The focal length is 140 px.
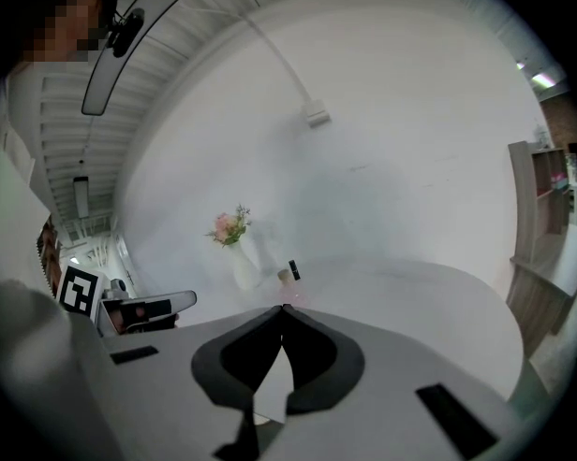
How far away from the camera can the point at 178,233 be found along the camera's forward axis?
0.855 metres

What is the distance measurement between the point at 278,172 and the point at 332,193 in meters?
0.233

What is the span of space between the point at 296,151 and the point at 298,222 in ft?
0.951

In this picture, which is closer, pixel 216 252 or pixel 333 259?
pixel 333 259

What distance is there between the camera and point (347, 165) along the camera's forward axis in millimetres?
479

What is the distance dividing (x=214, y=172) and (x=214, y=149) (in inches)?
4.97

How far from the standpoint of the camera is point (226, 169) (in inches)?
25.02

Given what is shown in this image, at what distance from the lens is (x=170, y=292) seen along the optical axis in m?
1.131

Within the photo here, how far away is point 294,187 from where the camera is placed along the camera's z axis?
1.833 feet

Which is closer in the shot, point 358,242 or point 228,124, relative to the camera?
point 358,242

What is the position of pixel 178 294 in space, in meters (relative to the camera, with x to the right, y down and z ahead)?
(-0.151, 0.087, 0.153)

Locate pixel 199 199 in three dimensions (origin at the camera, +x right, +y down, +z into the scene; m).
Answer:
(-0.510, -0.181, 0.727)

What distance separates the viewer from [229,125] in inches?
22.78

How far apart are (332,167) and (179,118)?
106.6 cm

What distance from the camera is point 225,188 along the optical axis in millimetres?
659

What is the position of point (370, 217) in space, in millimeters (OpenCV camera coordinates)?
(308, -50, 491)

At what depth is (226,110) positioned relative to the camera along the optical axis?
0.565 meters

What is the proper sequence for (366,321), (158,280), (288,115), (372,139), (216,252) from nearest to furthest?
(366,321), (372,139), (288,115), (216,252), (158,280)

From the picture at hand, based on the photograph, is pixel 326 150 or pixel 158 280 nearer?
pixel 326 150

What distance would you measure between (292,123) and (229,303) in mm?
744

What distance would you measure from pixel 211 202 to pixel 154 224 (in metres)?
0.831

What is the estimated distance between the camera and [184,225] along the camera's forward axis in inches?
32.07

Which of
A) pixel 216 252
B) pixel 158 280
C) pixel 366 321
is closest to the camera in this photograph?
pixel 366 321
